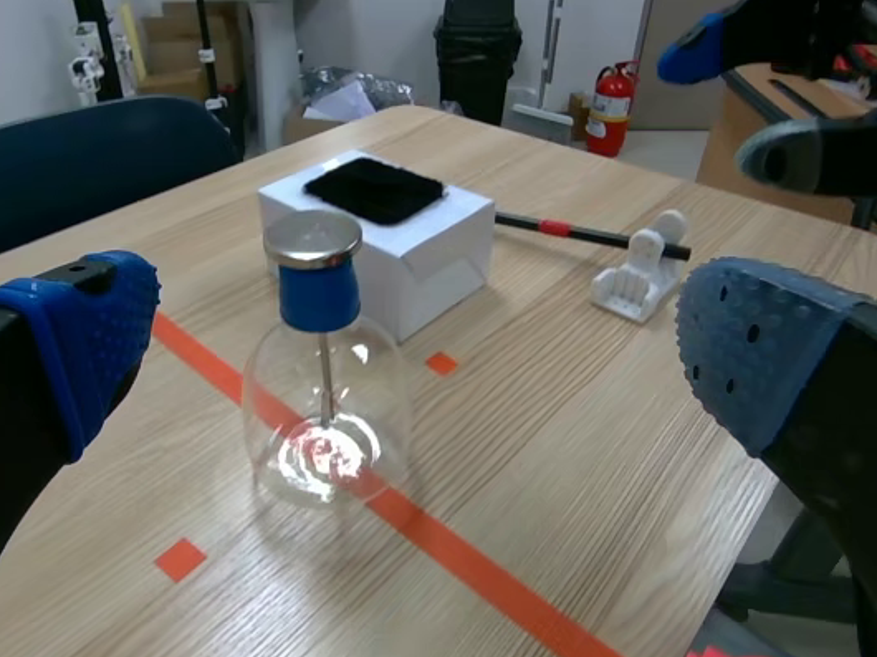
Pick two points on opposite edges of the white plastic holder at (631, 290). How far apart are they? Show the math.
Physical size ≈ 9.4 cm
Edges: (612, 310), (686, 225)
Apparent size = √((686 - 612)² + (310 - 225)²) = 113 px
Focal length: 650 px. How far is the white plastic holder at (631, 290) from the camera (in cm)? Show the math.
Depth = focal length × physical size / apparent size = 650 × 9.4 / 113 = 54.1 cm
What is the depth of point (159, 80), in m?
2.343
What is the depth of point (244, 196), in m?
0.694
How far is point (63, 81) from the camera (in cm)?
200.4
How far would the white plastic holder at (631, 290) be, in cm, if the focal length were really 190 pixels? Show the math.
Depth = focal length × physical size / apparent size = 190 × 9.4 / 113 = 15.8 cm
